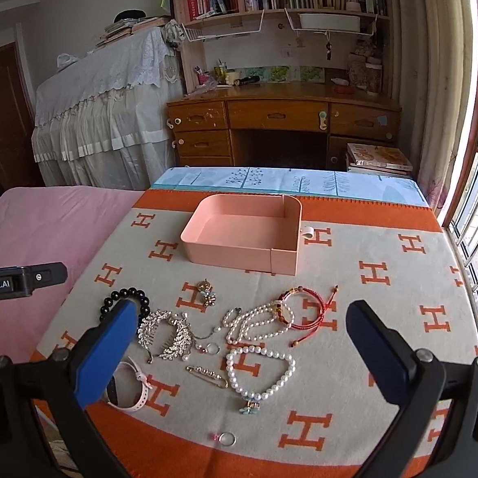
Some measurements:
shallower of the pink tray and the wooden dresser	the pink tray
the pink tray real width	18.3 cm
